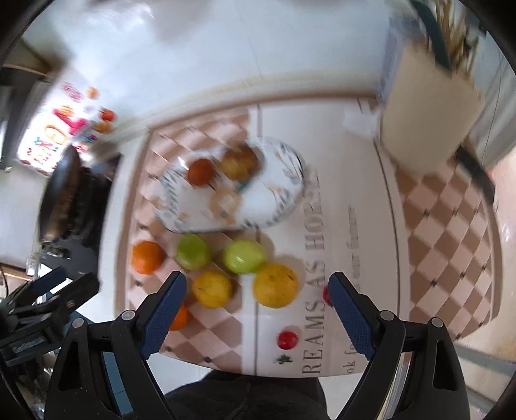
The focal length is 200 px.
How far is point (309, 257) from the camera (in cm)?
28.6
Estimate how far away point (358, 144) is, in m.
0.316
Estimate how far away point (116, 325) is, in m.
0.060
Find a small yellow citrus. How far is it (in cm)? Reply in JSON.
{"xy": [274, 288], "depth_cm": 23.4}
